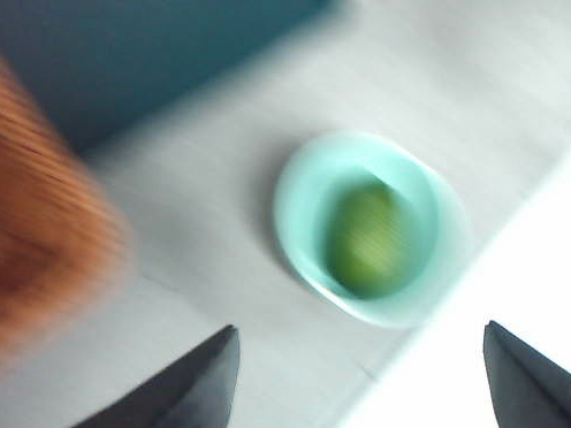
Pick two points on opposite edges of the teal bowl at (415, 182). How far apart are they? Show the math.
Physical span ≈ 15.8 cm
Edges: (283, 169), (450, 281)
Span in the image = √((450 - 283)² + (281 - 169)²) = 201 px
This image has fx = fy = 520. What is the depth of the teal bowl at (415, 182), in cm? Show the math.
Distance from the camera = focal length · physical span / span in the image = 520 · 15.8 / 201 = 40.9 cm
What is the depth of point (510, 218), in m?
0.457
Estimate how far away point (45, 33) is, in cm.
33.8
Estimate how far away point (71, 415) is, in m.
0.290
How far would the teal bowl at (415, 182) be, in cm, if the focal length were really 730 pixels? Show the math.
Distance from the camera = focal length · physical span / span in the image = 730 · 15.8 / 201 = 57.4 cm
